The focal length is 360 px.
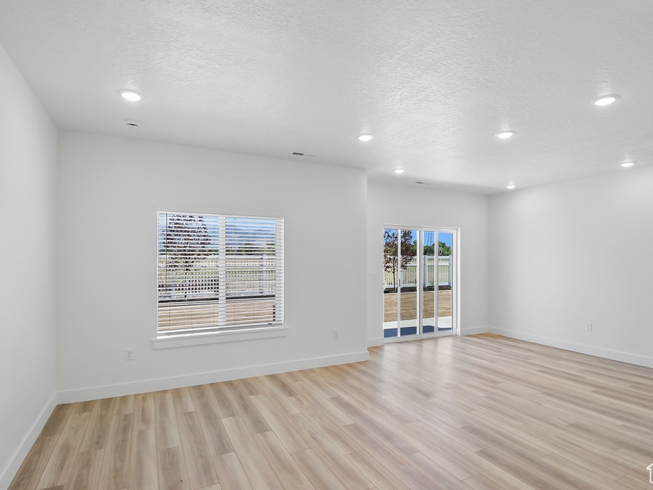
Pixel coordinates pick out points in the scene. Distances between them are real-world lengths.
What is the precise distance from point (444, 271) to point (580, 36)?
17.4ft

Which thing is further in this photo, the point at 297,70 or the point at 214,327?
the point at 214,327

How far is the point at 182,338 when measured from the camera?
395 centimetres

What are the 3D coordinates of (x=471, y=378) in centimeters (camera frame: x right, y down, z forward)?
(175, 162, 446)

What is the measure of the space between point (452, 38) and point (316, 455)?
2888 mm

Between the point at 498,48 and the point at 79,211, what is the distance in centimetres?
389

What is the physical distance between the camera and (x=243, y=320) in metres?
4.36

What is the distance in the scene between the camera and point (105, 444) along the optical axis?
2.71 metres

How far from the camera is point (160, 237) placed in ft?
12.9

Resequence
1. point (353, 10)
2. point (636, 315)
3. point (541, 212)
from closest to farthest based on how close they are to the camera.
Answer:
1. point (353, 10)
2. point (636, 315)
3. point (541, 212)

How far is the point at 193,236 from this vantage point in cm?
410

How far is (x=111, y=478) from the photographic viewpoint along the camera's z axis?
2296 millimetres

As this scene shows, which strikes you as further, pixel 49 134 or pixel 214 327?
pixel 214 327

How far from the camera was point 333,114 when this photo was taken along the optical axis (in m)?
3.22

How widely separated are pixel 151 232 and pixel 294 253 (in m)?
1.72

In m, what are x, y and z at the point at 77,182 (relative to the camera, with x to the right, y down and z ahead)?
(-2.54, -0.63, 3.56)

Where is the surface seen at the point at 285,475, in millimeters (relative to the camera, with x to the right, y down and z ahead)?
(-276, 1532, 2384)

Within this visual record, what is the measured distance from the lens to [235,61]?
2.32 meters

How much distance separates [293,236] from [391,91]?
2.37m

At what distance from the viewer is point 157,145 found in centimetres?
394

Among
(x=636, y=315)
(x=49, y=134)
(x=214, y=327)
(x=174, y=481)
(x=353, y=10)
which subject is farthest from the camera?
(x=636, y=315)

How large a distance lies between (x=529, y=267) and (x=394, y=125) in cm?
459

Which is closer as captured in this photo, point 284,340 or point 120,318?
point 120,318
